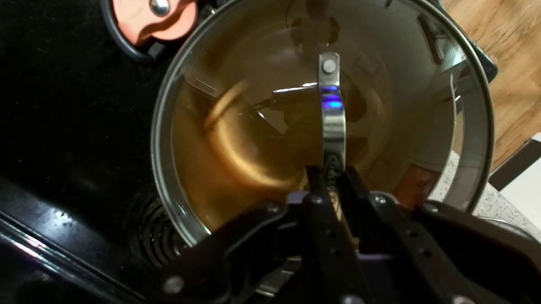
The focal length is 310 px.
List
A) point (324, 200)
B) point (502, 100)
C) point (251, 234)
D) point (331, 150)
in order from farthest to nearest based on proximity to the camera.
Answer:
1. point (502, 100)
2. point (331, 150)
3. point (324, 200)
4. point (251, 234)

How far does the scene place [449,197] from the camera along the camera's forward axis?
220 millimetres

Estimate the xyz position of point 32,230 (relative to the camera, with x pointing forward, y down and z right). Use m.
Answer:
(0.423, 0.107, -0.327)

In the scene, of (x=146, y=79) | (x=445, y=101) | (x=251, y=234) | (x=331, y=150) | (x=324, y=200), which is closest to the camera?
(x=251, y=234)

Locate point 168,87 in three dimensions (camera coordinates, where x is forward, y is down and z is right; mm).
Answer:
(198, -42, -67)

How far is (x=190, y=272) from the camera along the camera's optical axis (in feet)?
0.285

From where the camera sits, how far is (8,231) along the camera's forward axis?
1.358 ft

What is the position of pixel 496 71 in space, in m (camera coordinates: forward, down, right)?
(0.351, -0.092, 0.253)

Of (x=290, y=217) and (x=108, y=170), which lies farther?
(x=108, y=170)

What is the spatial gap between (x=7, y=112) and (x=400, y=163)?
44.0 centimetres

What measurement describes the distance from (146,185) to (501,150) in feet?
4.867

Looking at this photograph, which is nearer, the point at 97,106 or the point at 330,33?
the point at 330,33

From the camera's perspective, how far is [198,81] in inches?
8.44

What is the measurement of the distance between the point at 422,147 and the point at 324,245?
0.549ft

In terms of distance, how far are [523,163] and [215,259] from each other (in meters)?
1.576

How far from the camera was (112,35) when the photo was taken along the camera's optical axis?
19.5 centimetres

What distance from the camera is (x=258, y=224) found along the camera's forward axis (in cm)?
10.9

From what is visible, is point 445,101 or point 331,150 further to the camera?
point 445,101

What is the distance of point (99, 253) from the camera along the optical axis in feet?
1.433

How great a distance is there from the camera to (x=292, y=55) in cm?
22.5

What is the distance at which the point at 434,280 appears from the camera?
7.6 cm

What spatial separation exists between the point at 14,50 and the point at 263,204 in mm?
391

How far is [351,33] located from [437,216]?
0.146 metres
